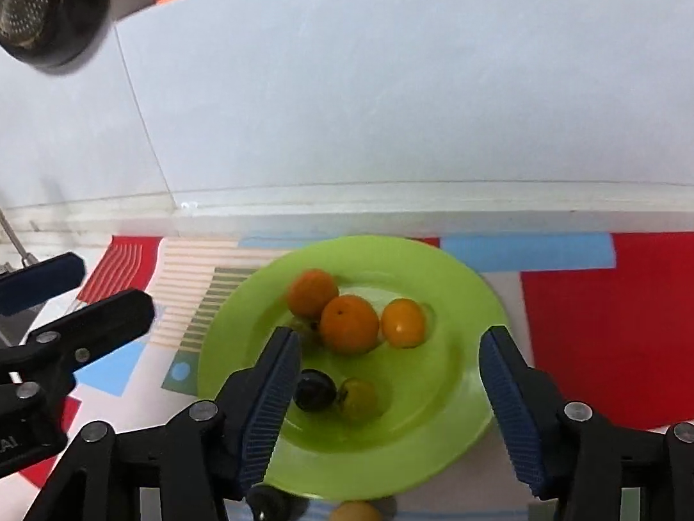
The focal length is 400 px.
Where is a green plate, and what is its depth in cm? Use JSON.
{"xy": [449, 435], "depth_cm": 20.4}
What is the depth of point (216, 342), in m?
0.27
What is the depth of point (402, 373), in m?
0.25
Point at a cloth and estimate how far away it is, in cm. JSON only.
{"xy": [628, 339], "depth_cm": 25.0}
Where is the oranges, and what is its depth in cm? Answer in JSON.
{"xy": [349, 323], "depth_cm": 25.3}
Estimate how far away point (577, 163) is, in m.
0.30
